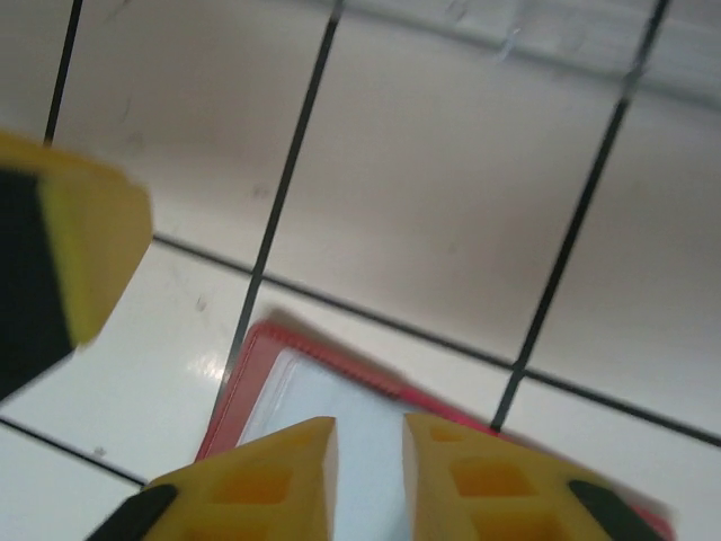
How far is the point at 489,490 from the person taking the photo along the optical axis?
0.231 ft

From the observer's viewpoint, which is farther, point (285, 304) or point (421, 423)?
point (285, 304)

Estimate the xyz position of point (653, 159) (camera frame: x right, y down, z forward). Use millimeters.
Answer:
(94, -37, 140)

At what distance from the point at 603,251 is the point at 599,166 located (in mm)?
28

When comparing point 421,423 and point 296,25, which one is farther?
point 296,25

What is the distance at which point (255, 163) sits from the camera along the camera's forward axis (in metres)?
0.163

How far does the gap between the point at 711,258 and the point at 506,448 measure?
11.5cm

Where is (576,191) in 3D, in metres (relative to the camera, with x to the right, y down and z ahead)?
(0.071, -0.028, 0.145)

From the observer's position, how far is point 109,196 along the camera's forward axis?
0.092 metres

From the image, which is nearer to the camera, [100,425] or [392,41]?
[392,41]

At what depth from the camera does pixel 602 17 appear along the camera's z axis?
0.138 meters

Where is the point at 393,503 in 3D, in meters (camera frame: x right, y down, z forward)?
(0.012, 0.080, 0.155)

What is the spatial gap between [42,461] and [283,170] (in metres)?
0.164

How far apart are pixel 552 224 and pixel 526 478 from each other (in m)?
0.101

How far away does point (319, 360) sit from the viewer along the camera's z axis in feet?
0.538

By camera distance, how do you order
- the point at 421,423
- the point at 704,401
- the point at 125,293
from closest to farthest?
the point at 421,423 < the point at 704,401 < the point at 125,293

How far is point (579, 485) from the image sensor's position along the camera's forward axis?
0.203 ft

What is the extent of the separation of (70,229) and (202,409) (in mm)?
113

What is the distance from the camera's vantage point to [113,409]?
18.2 centimetres

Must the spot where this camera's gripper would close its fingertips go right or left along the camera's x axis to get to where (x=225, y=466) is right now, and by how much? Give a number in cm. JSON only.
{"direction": "left", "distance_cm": 2.3}

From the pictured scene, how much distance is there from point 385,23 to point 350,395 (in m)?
0.128

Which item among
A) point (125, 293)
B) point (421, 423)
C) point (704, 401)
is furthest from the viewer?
point (125, 293)

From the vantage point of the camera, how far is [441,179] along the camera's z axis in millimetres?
152

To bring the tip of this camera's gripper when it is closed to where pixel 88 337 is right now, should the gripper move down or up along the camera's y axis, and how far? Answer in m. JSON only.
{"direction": "up", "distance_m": 0.022}

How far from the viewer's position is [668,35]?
0.446 ft

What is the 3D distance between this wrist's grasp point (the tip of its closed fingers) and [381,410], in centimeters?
6.3

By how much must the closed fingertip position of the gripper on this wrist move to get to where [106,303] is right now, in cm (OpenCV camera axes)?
(-5.6, -2.8, 0.0)
